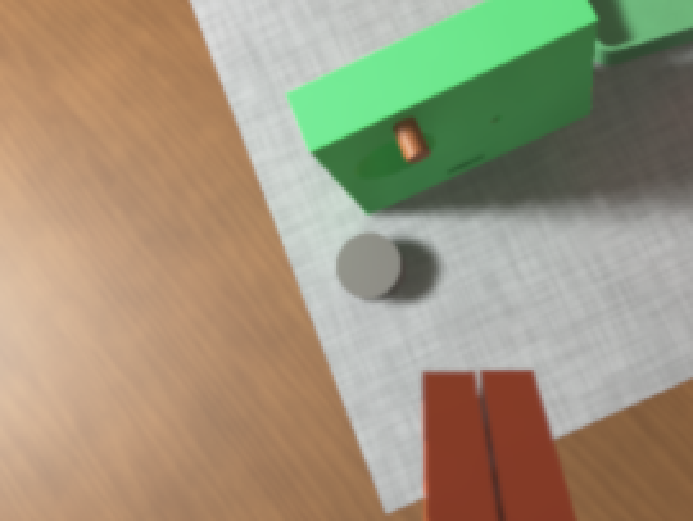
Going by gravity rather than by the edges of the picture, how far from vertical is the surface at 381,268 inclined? 89 deg.
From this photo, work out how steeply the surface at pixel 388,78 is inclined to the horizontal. 0 deg.
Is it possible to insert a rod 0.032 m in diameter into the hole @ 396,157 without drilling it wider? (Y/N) Y.
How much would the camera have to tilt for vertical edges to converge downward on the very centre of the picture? 18 deg.
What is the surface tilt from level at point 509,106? 90 deg.
